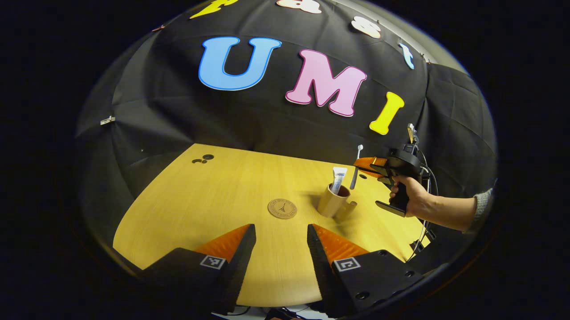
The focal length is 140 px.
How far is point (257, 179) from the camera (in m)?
0.532
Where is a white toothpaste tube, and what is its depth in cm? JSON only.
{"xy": [338, 179], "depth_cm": 40.4}
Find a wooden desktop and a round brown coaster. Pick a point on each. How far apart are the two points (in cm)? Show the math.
Wooden desktop: at (213, 200), depth ≈ 37.8 cm
Round brown coaster: at (282, 208), depth ≈ 41.8 cm
Difference in the image plane ≈ 20.8 cm
Depth difference = 41.8 - 37.8 = 4.0 cm
Straight-line distance = sqrt(difference in the image plane^2 + depth difference^2) = sqrt(20.8^2 + 4.0^2) = 21.2 cm
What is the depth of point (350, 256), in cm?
7.9
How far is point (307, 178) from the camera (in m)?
0.614
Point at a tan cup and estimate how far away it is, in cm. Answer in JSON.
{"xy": [333, 201], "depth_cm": 39.6}
